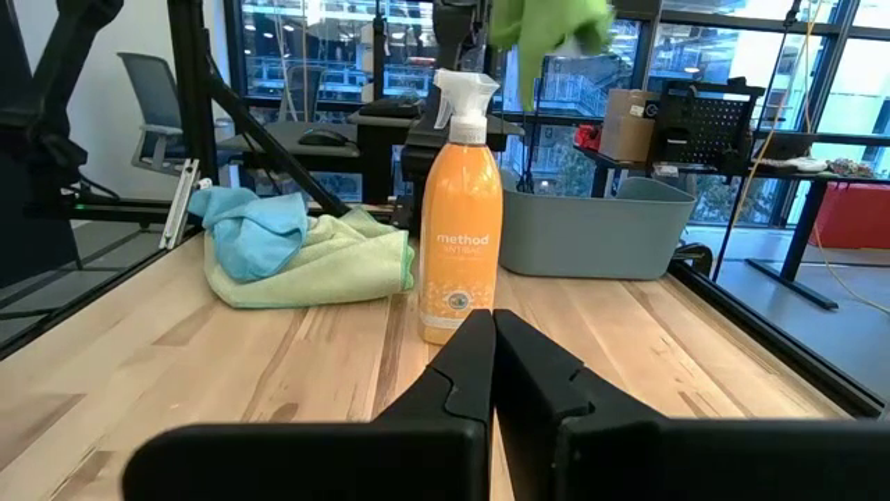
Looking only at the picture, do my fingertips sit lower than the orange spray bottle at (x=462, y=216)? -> yes
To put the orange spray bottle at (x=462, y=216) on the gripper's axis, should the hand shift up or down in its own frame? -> down
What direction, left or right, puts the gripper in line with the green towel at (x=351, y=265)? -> left
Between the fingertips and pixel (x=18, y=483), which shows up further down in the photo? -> pixel (x=18, y=483)
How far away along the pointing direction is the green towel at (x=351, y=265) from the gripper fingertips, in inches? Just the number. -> 15.3
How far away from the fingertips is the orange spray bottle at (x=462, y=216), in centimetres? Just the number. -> 29.8
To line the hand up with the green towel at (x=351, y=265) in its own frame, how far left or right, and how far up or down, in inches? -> left 5.1, then down 5.7
